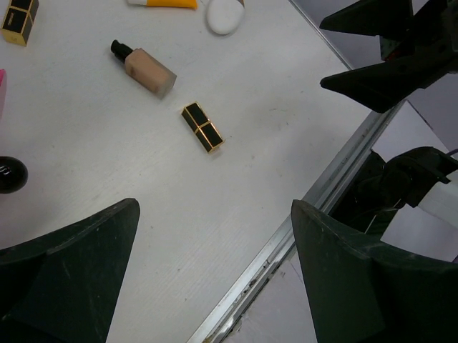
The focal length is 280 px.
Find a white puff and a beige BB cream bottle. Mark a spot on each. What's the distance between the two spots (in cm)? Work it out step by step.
White puff: at (225, 13), depth ≈ 48.4 cm
Beige BB cream bottle: at (144, 68), depth ≈ 39.0 cm
Difference in the image plane ≈ 17.3 cm
Depth difference = 48.4 − 39.0 = 9.4 cm
Total distance = √(difference in the image plane² + depth difference²) = √(17.3² + 9.4²) = 19.7 cm
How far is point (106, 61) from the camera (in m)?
0.404
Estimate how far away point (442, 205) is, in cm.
36.6
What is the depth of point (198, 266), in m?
0.376
